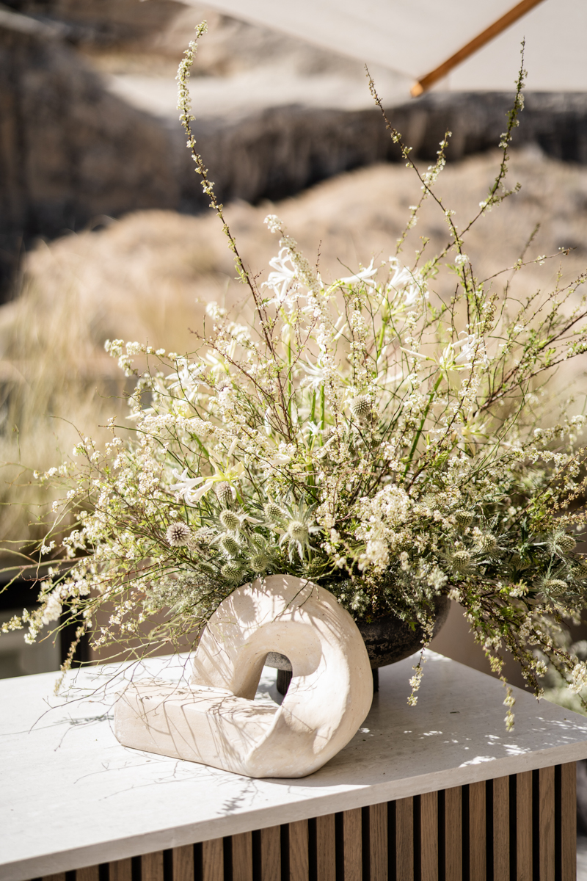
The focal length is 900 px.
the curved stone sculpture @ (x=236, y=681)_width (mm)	290
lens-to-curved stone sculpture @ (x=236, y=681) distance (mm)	1066
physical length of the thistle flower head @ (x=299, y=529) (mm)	67
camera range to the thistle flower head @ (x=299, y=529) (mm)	992
